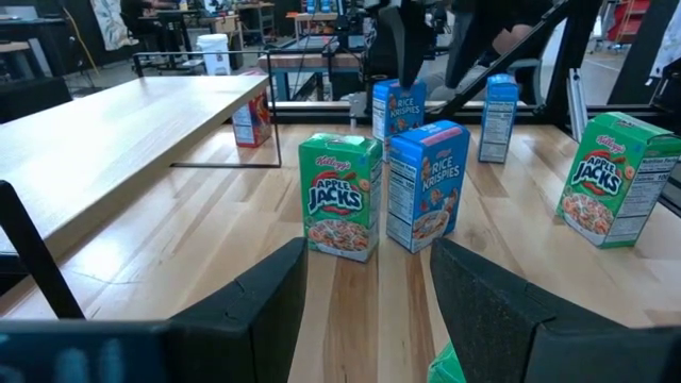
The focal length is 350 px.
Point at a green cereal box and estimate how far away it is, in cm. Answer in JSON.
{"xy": [630, 150], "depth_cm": 32.2}
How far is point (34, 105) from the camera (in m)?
2.73
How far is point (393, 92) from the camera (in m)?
0.52
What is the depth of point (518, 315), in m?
0.06
